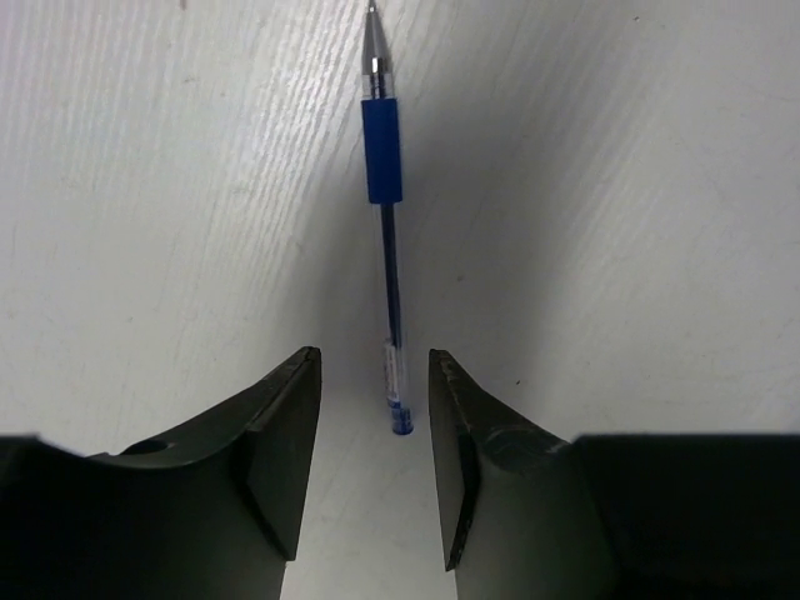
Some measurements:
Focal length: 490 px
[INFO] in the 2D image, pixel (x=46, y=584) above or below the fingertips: below
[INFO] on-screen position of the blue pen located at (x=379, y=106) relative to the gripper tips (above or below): above
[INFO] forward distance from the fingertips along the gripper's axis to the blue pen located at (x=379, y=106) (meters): 0.050
